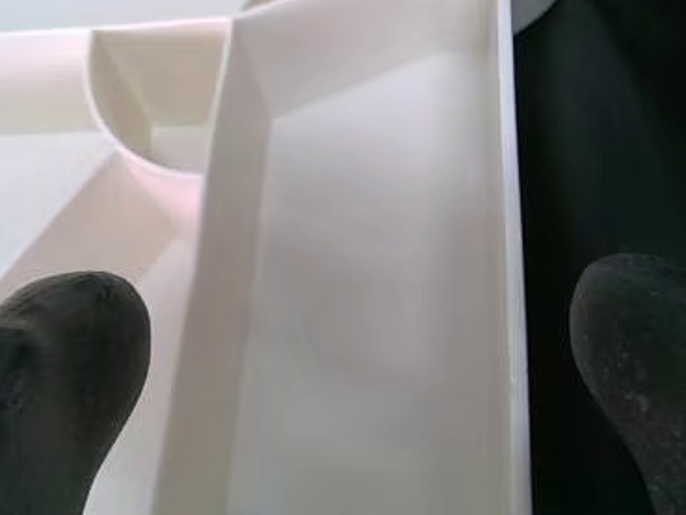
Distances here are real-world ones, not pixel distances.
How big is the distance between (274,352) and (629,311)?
0.103m

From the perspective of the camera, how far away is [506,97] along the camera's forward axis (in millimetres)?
165

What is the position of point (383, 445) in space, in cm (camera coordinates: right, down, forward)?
(0.9, 4.1, 16.5)

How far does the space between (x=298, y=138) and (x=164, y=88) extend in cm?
4.3

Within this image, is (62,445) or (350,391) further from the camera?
(350,391)

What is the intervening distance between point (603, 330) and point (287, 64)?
0.130m

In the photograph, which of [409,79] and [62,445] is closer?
[62,445]

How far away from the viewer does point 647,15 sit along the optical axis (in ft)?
0.733

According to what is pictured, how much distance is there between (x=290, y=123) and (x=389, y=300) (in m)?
0.058

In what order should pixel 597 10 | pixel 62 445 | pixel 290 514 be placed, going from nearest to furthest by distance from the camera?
1. pixel 62 445
2. pixel 290 514
3. pixel 597 10

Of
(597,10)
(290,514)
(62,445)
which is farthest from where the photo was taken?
(597,10)

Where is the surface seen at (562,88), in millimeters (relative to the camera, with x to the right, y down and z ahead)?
(62, -48, 219)

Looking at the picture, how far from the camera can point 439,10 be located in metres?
0.204

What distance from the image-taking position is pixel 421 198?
0.642 ft

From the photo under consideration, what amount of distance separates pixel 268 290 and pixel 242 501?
5.1 cm

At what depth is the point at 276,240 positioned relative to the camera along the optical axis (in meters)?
0.194

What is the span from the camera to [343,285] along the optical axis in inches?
7.36

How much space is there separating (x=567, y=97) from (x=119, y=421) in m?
0.165

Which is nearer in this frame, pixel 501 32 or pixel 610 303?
pixel 610 303

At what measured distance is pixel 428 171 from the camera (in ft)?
0.652

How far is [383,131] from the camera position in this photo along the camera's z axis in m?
0.206

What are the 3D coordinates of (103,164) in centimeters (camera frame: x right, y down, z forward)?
(-6.0, -2.3, 18.6)

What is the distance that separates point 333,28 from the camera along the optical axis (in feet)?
0.661
